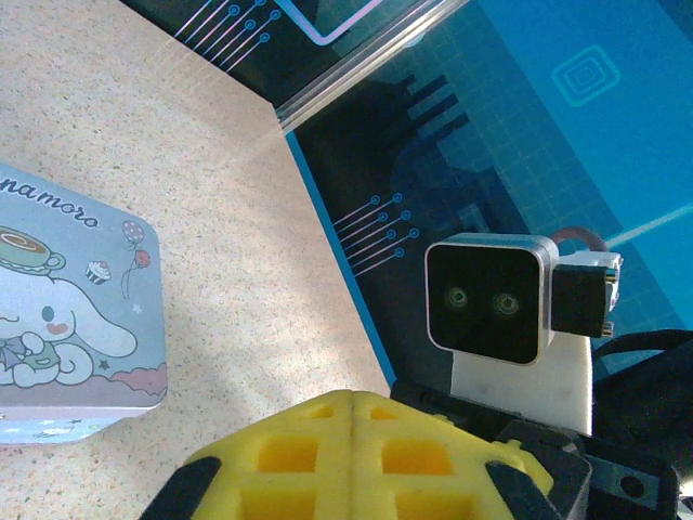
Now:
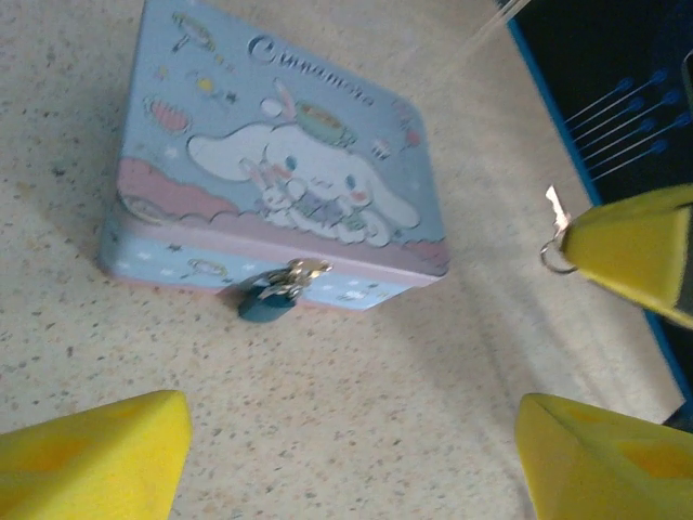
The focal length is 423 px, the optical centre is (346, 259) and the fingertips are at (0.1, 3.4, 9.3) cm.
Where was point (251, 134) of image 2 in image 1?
out of view
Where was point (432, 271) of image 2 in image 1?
[143, 401]
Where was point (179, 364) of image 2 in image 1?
out of view
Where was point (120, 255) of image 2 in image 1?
out of view
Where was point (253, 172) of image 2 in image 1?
out of view
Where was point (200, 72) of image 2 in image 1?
out of view
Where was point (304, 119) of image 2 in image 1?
out of view
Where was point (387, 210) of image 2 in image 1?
[92, 341]
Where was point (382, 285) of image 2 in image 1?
[86, 420]
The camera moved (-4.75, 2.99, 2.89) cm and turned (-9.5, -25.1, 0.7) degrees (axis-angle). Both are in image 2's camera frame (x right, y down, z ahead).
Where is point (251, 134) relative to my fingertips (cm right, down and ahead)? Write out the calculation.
Same point in image 1: out of view, so can't triangulate
Estimated depth ≈ 19.5 cm
Right of the camera = (x − centre x) × depth ÷ focal length = (251 − 346) × 19.5 ÷ 423 = -4.4 cm
Down from the camera = (y − centre y) × depth ÷ focal length = (134 − 259) × 19.5 ÷ 423 = -5.8 cm
From the fingertips = (right, down, depth) − fingertips = (-4.4, -5.8, 19.5) − (0.1, 3.4, 9.3) = (-4.5, -9.2, 10.2) cm
Is that point where the fingertips would close? no
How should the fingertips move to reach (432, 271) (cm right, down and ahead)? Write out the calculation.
Same point in image 1: (143, 401)
Lens distortion: small
Corrected for the turn = (143, 401) rotated by (9.5, 25.1, -0.7) degrees = (347, 317)
Disparity in x = 347 − 432 = -85 px
Pixels from centre = 347 − 346 = 1 px
Depth = (focal length × move right − pixels from centre × move ahead) ÷ disparity = (423 × (-4.75) − 1 × 2.89) ÷ (-85) = (-2009.25 − 2.89) ÷ (-85) = -2012.14 ÷ (-85) = 23.7 cm
Right of the camera = (x − centre x) × depth ÷ focal length = (432 − 346) × 23.7 ÷ 423 = 4.8 cm
Down from the camera = (y − centre y) × depth ÷ focal length = (271 − 259) × 23.7 ÷ 423 = 0.7 cm
From the fingertips = (right, down, depth) − fingertips = (4.8, 0.7, 23.7) − (0.1, 3.4, 9.3) = (4.7, -2.7, 14.4) cm
Is that point where the fingertips would close? no
